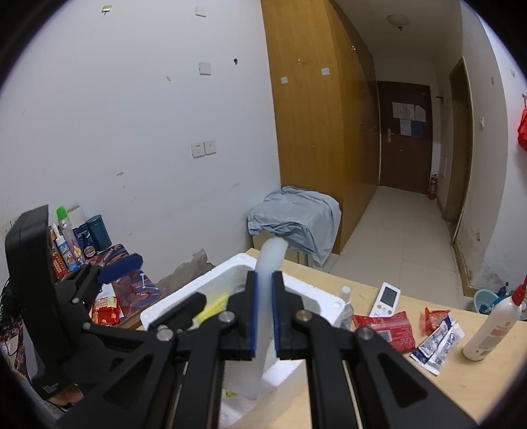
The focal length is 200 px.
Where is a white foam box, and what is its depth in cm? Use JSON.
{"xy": [284, 380], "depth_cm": 12.7}
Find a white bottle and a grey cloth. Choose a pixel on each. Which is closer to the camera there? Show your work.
White bottle: at (346, 291), depth ≈ 25.2 cm
Grey cloth: at (302, 216), depth ≈ 131.3 cm
Comparison: 25.2 < 131.3
Closer: white bottle
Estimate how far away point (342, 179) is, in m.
1.425
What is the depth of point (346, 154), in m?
1.387
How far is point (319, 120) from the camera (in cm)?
132.4
